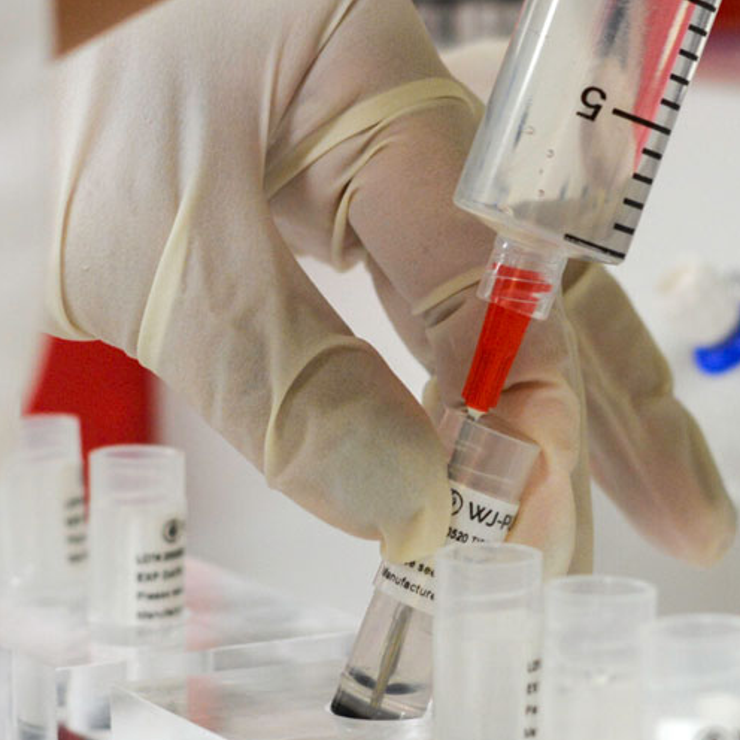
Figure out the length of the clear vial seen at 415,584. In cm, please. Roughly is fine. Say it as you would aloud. Five centimetres
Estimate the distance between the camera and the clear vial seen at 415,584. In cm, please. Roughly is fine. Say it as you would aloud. Forty-seven centimetres
